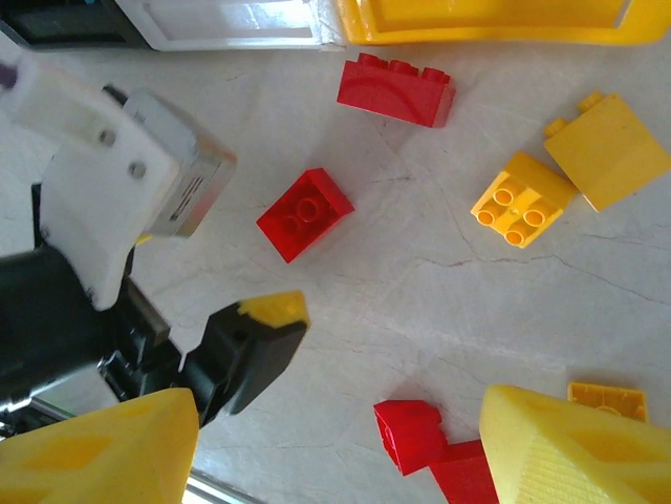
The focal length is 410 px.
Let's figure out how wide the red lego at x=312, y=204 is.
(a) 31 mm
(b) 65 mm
(a) 31 mm
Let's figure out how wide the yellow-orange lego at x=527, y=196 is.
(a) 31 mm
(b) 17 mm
(a) 31 mm
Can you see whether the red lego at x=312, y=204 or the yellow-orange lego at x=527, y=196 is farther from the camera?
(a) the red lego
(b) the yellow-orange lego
(a) the red lego
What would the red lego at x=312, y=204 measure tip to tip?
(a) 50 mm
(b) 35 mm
(a) 50 mm
